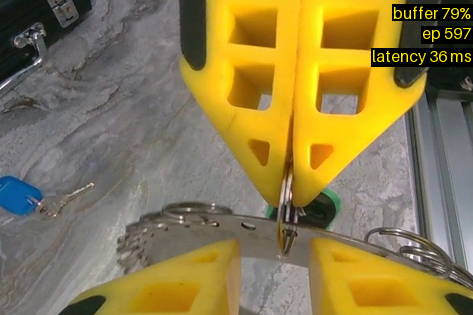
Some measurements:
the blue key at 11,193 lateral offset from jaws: 0.194 meters left
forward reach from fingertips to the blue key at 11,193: 0.148 meters
